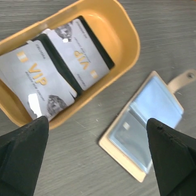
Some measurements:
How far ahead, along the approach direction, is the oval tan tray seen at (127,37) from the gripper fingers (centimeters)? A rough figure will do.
15 centimeters.
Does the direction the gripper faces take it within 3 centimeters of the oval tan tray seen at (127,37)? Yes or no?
No.
